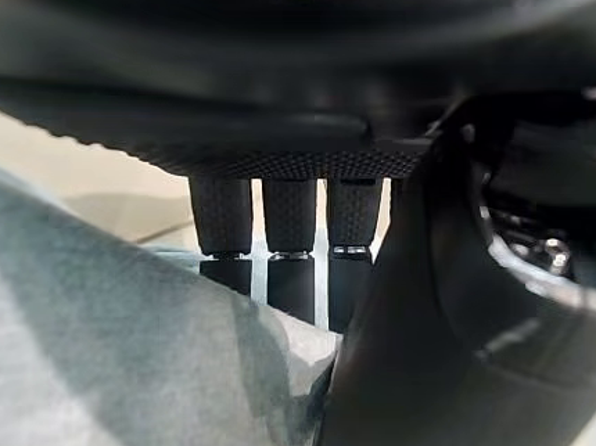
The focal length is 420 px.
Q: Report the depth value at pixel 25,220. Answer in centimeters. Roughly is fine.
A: 8 cm.
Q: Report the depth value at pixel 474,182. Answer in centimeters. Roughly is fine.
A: 6 cm.
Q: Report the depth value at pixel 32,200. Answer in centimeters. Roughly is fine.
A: 8 cm.
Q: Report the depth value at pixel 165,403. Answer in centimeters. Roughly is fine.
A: 9 cm.
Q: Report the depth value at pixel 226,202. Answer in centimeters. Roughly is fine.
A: 11 cm.
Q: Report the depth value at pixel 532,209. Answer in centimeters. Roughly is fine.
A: 7 cm.
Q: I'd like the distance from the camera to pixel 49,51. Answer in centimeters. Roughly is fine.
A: 6 cm.
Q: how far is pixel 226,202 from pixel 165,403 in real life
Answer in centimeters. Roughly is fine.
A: 5 cm.
